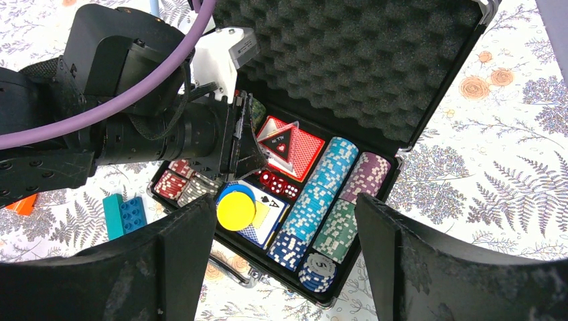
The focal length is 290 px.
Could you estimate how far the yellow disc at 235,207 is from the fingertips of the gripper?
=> 23.8 cm
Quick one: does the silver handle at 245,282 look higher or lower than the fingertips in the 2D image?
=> Lower
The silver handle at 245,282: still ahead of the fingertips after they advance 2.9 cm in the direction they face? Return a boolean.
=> True
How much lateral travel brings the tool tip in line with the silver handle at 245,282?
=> 5.3 cm left
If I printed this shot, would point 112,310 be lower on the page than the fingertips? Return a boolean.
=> True
